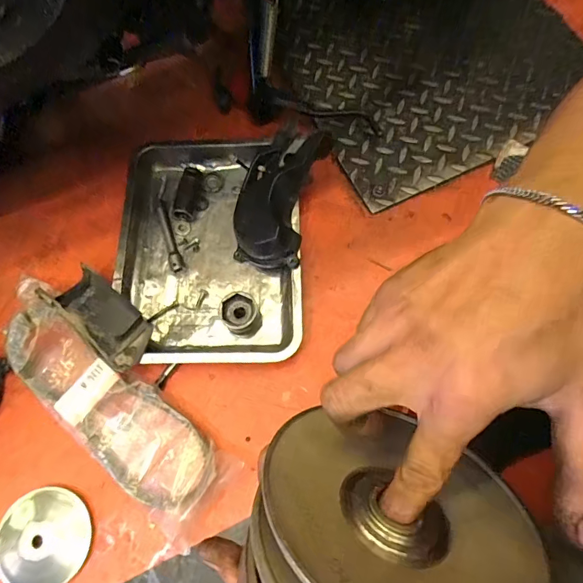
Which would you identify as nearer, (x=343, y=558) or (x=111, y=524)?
(x=343, y=558)

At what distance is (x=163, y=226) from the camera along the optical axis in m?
0.63

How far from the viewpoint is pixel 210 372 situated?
56.1 cm

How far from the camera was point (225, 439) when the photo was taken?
53.4cm

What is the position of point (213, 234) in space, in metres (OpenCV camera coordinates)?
(-0.121, -0.089, 0.634)

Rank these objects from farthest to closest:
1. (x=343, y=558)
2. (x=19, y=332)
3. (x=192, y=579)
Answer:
1. (x=19, y=332)
2. (x=192, y=579)
3. (x=343, y=558)

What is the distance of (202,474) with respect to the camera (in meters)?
0.49

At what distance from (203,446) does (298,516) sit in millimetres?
357

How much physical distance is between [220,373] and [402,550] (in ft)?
1.34

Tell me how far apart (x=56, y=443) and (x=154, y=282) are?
0.25 meters

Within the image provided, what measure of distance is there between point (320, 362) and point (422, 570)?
1.249ft

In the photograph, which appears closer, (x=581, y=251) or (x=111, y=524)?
(x=581, y=251)

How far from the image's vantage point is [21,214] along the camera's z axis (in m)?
0.65

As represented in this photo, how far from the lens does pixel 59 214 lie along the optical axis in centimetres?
64.6

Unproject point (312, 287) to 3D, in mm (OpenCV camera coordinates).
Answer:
(30, -6, 590)

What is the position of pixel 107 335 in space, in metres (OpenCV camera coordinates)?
(-0.244, 0.058, 0.537)

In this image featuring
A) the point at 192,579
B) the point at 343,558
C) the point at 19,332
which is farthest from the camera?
the point at 19,332

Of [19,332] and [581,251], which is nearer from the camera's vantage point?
[581,251]

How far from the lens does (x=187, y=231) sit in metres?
0.63

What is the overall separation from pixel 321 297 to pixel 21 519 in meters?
0.47

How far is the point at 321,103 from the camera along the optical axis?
2.384ft

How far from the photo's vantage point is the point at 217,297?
0.60 m

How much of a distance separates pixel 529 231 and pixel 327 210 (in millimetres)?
469
